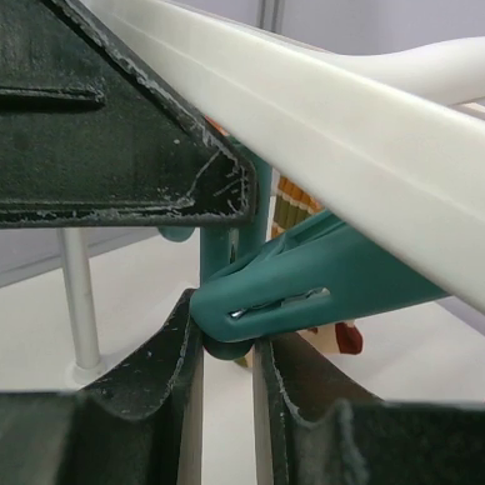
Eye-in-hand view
(1) What's the distance to the teal clip near (308, 290) from the camera position (metres)?
Solution: Roughly 0.092 m from the viewpoint.
(2) The teal clip near (308, 290), left of the hand or right of it?
Solution: That's right.
